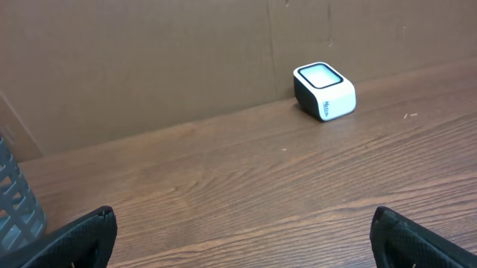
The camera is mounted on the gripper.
1. If the robot turned its wrist camera as little as possible so that the scanner at (323, 91) just slipped out of view, would it turn right or left?
left
2. Suppose the lens faces north horizontally: is the scanner at (323, 91) more to the west or east of the image centre?
east
